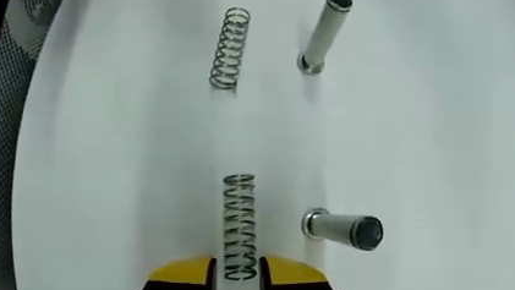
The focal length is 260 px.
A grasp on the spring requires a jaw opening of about 16 millimeters.
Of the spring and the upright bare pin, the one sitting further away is the spring.
